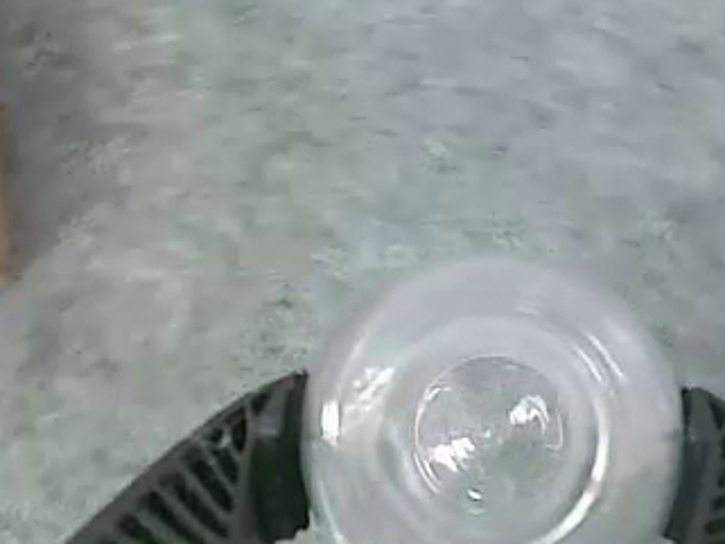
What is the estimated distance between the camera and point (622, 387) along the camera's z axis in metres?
0.121

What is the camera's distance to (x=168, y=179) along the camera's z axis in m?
0.262

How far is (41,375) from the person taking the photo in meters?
0.245

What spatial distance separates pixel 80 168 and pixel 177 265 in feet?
0.126

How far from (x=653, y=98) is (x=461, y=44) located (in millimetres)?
53

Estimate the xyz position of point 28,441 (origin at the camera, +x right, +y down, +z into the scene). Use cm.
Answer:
(-7.5, 3.8, 23.9)

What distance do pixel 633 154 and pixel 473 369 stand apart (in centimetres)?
14.6

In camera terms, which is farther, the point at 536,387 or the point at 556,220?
the point at 556,220

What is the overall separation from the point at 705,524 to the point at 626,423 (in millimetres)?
19

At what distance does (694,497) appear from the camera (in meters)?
0.112

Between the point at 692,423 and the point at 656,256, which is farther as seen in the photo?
the point at 656,256

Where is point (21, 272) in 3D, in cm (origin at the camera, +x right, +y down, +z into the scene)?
(-8.2, 0.0, 25.5)

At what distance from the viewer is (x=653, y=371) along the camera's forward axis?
4.86 inches

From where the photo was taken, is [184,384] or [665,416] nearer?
[665,416]

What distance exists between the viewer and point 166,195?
260 millimetres

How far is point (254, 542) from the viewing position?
4.44 inches

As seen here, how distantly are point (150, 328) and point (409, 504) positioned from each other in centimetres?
13.7

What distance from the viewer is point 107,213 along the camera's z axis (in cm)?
25.9

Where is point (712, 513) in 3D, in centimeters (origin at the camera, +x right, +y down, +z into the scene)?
(3.7, 2.5, 10.5)

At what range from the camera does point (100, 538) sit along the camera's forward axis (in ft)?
0.334

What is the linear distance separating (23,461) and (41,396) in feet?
0.050
